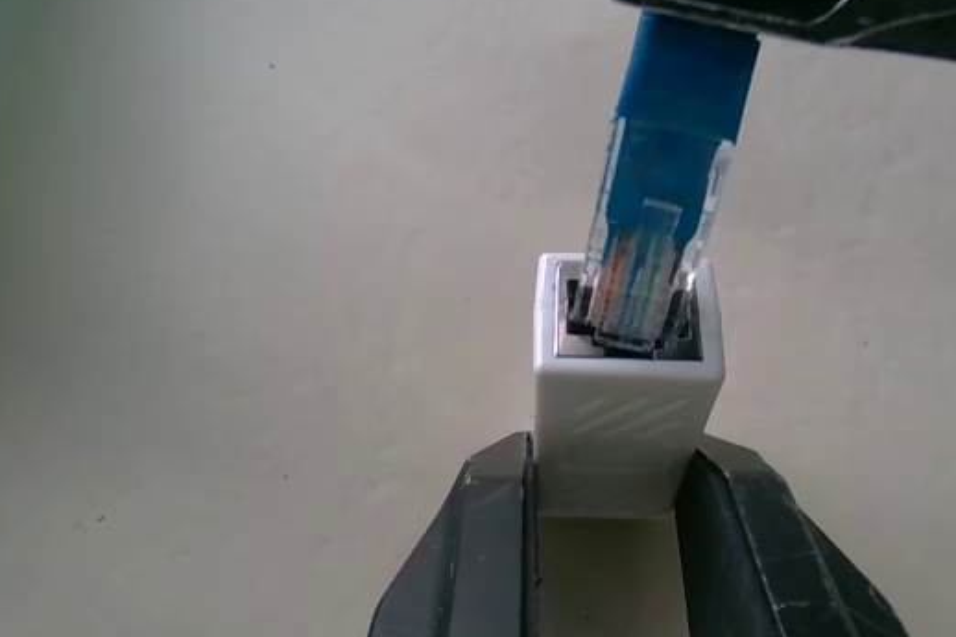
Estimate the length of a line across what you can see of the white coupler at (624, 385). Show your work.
Real size: about 2.0 cm
Edges: (536, 385), (721, 387)
Size in pixels = sqrt((721 - 536)^2 + (387 - 385)^2) = 185 px
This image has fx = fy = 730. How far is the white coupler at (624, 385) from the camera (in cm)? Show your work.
Distance = focal length * real size / size in pixels = 730 * 2.0 / 185 = 7.9 cm
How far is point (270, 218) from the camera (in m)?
0.12
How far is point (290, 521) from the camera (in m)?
0.10
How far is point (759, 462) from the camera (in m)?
0.09
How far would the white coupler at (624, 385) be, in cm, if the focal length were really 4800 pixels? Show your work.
Distance = focal length * real size / size in pixels = 4800 * 2.0 / 185 = 51.9 cm
